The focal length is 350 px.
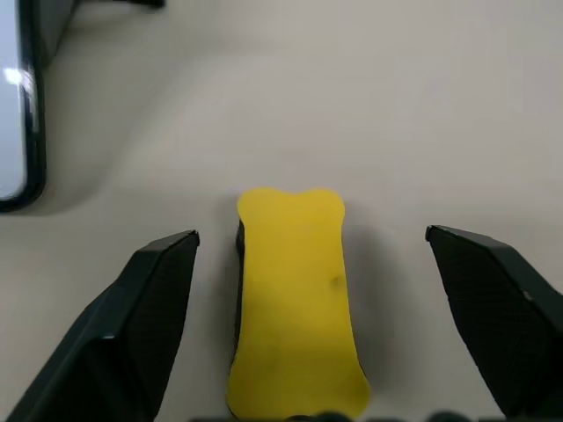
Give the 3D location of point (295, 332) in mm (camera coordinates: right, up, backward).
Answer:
(5, -33, -93)

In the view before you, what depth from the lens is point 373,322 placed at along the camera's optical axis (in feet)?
0.370

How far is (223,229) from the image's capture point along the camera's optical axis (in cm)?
12.2

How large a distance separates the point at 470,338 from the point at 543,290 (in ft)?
0.079

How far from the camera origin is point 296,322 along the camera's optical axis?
94 millimetres

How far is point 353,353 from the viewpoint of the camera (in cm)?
9.2

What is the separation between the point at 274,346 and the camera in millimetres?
90

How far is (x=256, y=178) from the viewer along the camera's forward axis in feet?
0.432

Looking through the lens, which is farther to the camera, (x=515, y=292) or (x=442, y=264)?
(x=442, y=264)

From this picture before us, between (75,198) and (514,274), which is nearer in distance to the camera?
(514,274)

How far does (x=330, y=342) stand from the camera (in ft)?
0.303

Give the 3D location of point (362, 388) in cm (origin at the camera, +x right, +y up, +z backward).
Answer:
(2.2, -4.6, -8.9)

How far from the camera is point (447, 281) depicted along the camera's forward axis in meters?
0.093

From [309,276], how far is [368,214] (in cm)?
4.0

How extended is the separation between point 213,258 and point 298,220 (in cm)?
3.2

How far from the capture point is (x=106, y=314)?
6.1 centimetres

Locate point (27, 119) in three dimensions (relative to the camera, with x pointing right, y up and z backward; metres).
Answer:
(-0.076, 0.028, -0.105)

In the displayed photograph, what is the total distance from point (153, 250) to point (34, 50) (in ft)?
0.268

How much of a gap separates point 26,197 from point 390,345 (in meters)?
0.124

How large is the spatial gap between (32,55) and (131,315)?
0.094 metres
